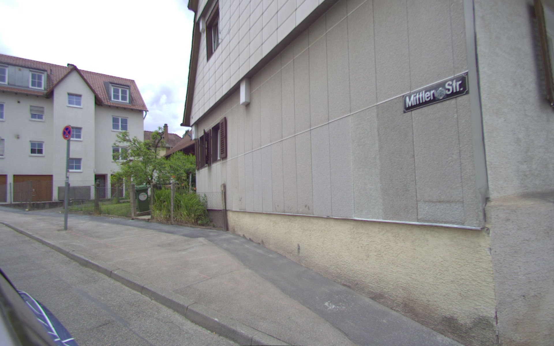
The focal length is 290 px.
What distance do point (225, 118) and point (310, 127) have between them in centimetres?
392

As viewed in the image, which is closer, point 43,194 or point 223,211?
point 223,211

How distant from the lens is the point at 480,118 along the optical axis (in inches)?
90.5

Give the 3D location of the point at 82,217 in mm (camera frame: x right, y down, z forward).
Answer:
(-7599, 1760, 11479)

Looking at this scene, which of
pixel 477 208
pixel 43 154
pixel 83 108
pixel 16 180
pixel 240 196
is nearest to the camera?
pixel 477 208

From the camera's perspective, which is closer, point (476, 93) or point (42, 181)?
point (476, 93)

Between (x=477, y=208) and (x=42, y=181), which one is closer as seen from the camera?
(x=477, y=208)

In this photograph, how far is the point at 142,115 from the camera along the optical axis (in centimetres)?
2835

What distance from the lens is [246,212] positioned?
6266 millimetres

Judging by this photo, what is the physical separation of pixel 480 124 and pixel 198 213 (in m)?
7.46

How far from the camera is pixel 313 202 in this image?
417 centimetres

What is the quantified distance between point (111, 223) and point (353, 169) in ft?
30.8

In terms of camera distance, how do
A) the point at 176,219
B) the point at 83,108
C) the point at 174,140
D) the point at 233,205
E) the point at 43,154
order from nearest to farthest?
the point at 233,205 → the point at 176,219 → the point at 83,108 → the point at 43,154 → the point at 174,140

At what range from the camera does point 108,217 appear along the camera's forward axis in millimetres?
10725

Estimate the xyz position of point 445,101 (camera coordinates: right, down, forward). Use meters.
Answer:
(1.50, -0.60, 2.51)

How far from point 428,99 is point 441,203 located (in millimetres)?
920

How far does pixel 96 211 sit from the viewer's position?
11.1 m

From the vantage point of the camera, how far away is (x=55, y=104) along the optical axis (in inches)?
917

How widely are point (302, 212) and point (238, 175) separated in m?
2.72

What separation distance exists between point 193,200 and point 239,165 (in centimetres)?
353

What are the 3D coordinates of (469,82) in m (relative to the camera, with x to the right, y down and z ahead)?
(1.58, -0.70, 2.32)

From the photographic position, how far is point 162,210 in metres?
9.08

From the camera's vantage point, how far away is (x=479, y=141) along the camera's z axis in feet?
7.52
